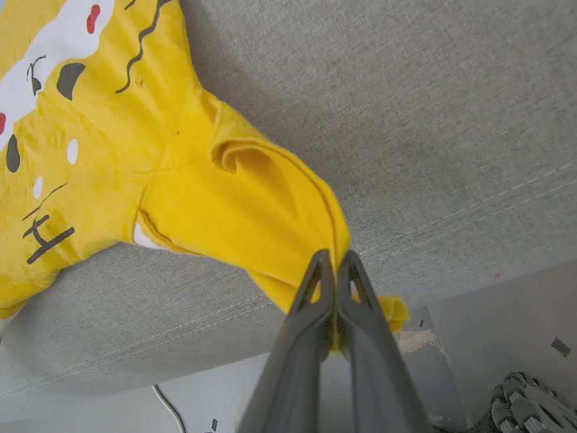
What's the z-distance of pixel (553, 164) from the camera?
0.116 m from the camera.
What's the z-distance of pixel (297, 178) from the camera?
0.117 m from the camera.
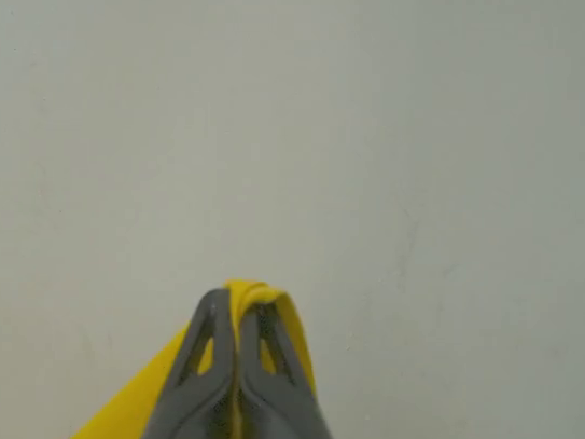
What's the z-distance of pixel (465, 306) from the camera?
0.382 m from the camera.
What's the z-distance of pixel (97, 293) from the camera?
0.358 m from the camera.
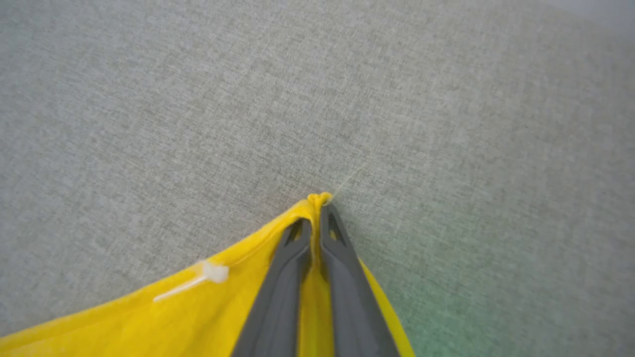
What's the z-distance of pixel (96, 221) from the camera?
0.097 m from the camera.
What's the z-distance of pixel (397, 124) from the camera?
0.104 m from the camera.
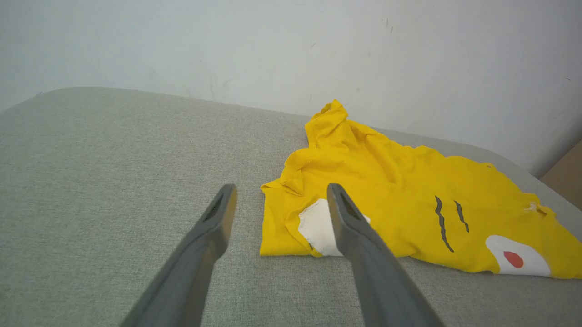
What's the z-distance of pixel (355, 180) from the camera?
0.263 m from the camera.
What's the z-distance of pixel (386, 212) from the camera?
0.230 m from the camera.
